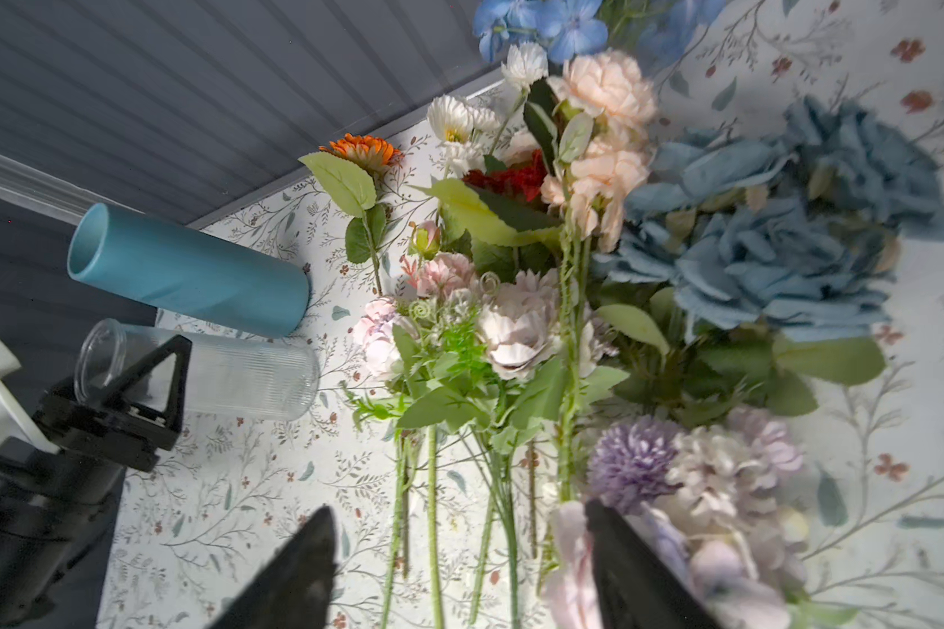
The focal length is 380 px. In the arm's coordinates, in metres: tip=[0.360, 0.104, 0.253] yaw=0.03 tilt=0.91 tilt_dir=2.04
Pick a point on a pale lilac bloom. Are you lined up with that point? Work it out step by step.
Pale lilac bloom: pixel (577, 567)
Going straight down, the gripper lands at: (585, 483)
Offset right in the image ≈ 0.004 m
Offset up in the image ≈ -0.028 m
Image right, in the arm's axes = (cos(yaw), sin(yaw)) = (cos(0.03), sin(0.03)) = (1.000, 0.030)
Image up, in the arm's axes = (-sin(yaw), cos(yaw)) = (-0.030, 1.000)
Move = offset right · image right + offset up · image up = 0.004 · (1.000, 0.030) + (-0.028) · (-0.030, 1.000) = (0.005, -0.028) m
Target = tip + move = (0.360, 0.104) + (0.005, -0.028) = (0.365, 0.076) m
Length of the move = √(0.005² + (-0.028)²) = 0.028 m
Lined up (within 0.02 m)? 0.028 ≥ 0.02, so no
